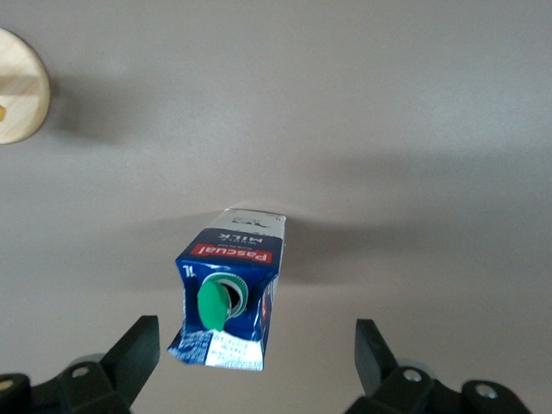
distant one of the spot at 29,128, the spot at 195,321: The spot at 29,128
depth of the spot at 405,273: 419 millimeters
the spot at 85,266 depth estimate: 430 millimeters
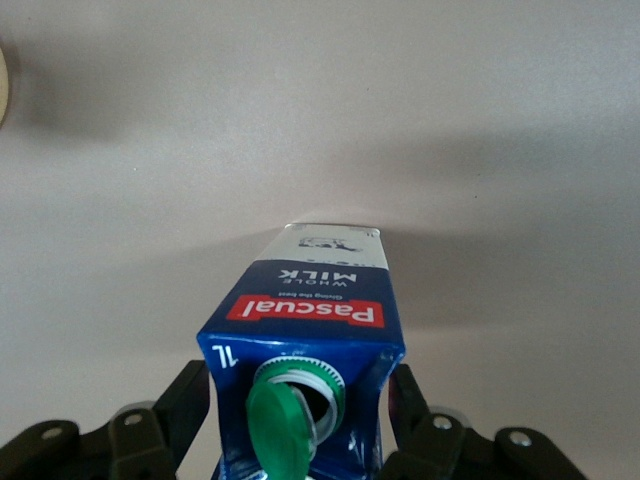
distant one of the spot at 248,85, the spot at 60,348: The spot at 60,348
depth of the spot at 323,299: 159 millimeters
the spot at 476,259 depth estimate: 307 millimeters
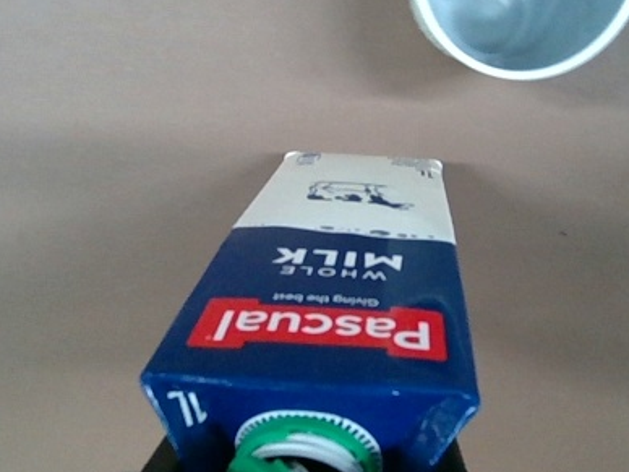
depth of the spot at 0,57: 339 millimeters
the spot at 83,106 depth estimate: 342 millimeters
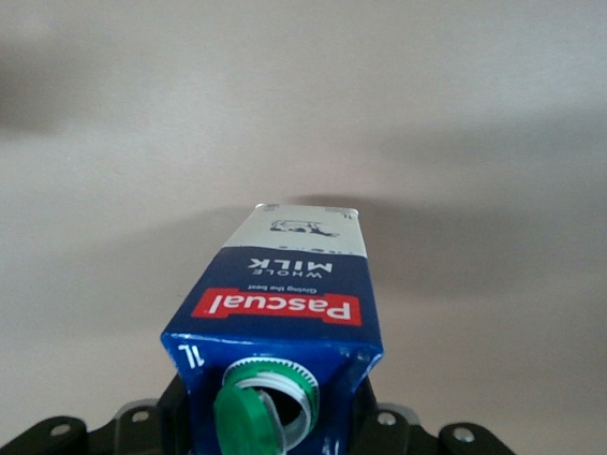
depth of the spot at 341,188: 372 millimeters
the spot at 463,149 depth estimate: 361 millimeters
